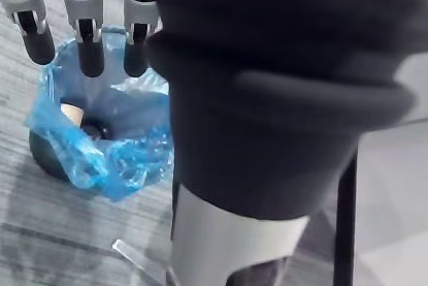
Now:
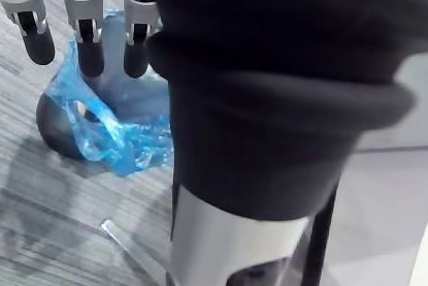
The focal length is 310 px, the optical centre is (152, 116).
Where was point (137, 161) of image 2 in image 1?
[131, 181]
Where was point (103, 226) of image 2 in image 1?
[114, 247]
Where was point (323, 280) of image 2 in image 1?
[356, 270]
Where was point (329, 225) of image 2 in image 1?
[354, 209]
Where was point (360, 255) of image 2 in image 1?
[391, 238]
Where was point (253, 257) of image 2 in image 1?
on the gripper
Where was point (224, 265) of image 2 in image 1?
on the gripper
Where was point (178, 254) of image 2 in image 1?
on the gripper
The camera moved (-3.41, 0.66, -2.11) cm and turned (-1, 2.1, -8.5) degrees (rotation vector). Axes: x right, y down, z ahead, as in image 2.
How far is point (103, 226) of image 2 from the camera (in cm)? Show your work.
Match in image 1: (114, 247)
Lens distortion: small
Without the rotation = (114, 247) rotated by (1, -2.1, 8.5) degrees = (84, 234)
Disparity in x = 84 - 103 = -19 px
Pixels from centre = 84 - 152 = -68 px
Depth = (focal length * move right - pixels from centre * move ahead) / disparity = (310 * (-3.41) - (-68) * (-2.11)) / (-19) = (-1057.1 - 143.48) / (-19) = -1200.58 / (-19) = 63.2 cm
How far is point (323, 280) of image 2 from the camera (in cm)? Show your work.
Match in image 1: (356, 270)
Lens distortion: small
Without the rotation = (356, 270) rotated by (1, -2.1, 8.5) degrees = (315, 287)
Disparity in x = 315 - 323 = -8 px, too small to triangulate
Estimated depth ~ 94.8 cm
